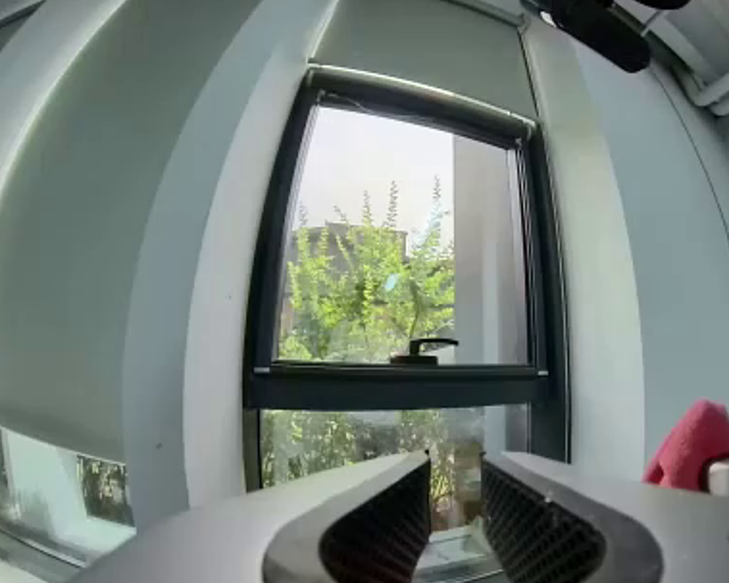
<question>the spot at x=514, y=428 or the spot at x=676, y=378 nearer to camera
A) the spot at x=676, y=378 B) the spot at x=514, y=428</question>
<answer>A</answer>
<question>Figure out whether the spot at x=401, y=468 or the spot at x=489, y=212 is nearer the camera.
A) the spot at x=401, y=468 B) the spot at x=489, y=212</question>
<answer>A</answer>
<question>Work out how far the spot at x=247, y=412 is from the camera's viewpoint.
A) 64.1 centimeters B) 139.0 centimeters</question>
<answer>A</answer>
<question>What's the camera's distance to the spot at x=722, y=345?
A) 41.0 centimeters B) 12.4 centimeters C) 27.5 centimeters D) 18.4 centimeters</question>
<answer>A</answer>
